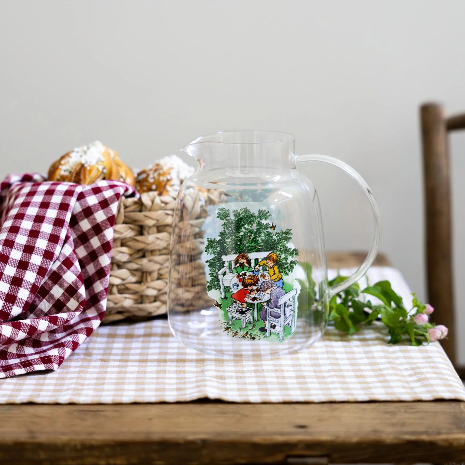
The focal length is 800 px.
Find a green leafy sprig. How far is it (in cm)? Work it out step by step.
Location: (384, 310)
Endpoints: (330, 299), (446, 331)
Size in pixels = √((446 − 330)² + (331 − 299)²) = 120 px
Real size ≈ 11.8 cm
Depth = focal length × real size ÷ size in pixels = 800 × 11.8 ÷ 120 = 78.7 cm
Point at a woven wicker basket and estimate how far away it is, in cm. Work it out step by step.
Location: (149, 253)
Endpoints: (119, 319), (194, 193)
Size in pixels = √((194 − 119)² + (319 − 193)²) = 147 px
Real size ≈ 14.6 cm
Depth = focal length × real size ÷ size in pixels = 800 × 14.6 ÷ 147 = 79.5 cm
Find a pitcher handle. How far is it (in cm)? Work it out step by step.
Location: (375, 213)
Endpoints: (336, 159), (364, 273)
Size in pixels = √((364 − 336)² + (273 − 159)²) = 117 px
Real size ≈ 11.0 cm
Depth = focal length × real size ÷ size in pixels = 800 × 11.0 ÷ 117 = 75.2 cm
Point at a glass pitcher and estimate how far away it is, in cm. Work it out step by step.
Location: (251, 247)
Endpoints: (247, 357), (256, 132)
Size in pixels = √((256 − 247)² + (357 − 132)²) = 225 px
Real size ≈ 20.5 cm
Depth = focal length × real size ÷ size in pixels = 800 × 20.5 ÷ 225 = 72.9 cm
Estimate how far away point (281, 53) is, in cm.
117.0
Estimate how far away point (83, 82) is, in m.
1.191
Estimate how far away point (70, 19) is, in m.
1.168
